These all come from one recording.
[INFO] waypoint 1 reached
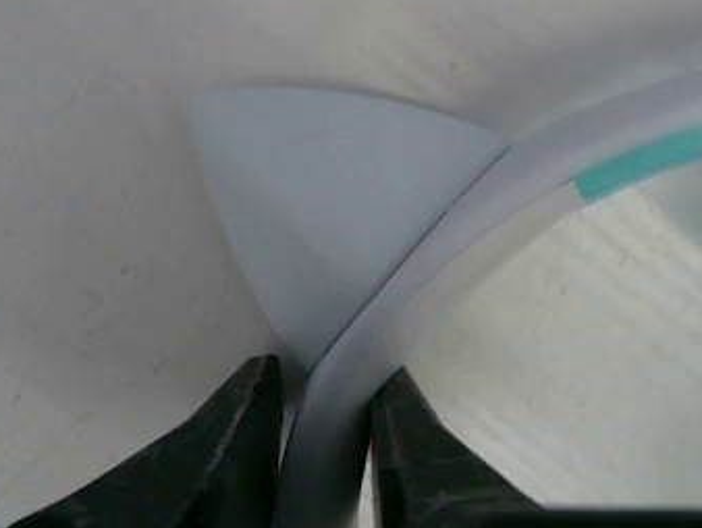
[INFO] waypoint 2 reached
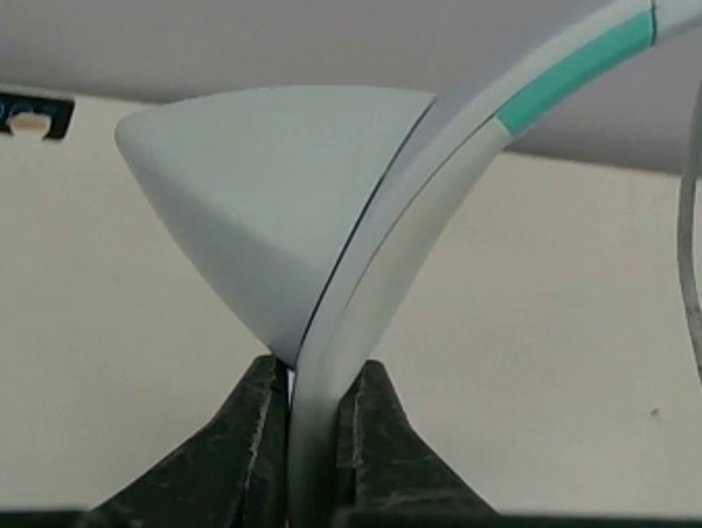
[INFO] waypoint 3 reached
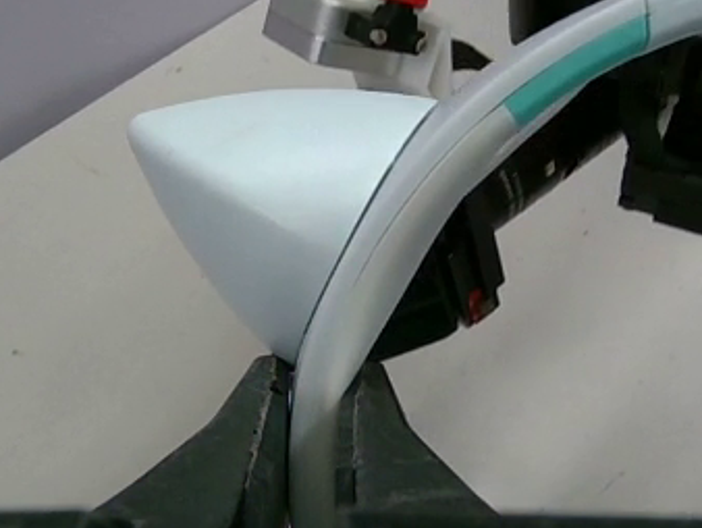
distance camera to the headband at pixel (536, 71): 112mm
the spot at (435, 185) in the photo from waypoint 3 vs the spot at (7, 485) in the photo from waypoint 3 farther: the spot at (7, 485) in the photo from waypoint 3
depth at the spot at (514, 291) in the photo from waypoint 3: 643mm
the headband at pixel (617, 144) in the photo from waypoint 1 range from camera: 118mm
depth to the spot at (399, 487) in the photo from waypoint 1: 90mm
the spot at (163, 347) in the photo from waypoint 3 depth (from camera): 618mm
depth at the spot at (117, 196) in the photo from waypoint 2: 526mm
